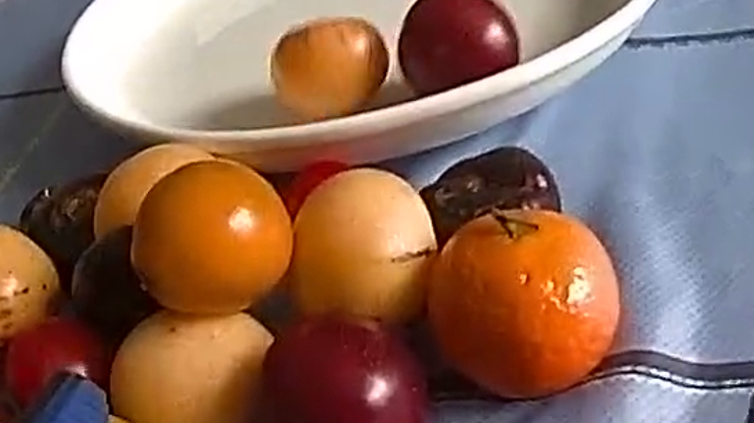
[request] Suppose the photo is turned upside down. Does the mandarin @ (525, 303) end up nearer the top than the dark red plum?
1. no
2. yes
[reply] 2
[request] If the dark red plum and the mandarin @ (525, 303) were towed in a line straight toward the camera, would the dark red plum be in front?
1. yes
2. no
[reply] 2
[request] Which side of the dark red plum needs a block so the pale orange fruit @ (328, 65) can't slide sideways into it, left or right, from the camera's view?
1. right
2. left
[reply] 2
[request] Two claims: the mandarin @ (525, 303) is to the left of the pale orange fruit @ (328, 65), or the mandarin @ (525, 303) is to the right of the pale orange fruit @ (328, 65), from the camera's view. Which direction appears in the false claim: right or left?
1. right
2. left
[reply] 2
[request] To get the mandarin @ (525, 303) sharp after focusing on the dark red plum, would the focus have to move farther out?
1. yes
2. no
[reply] 2
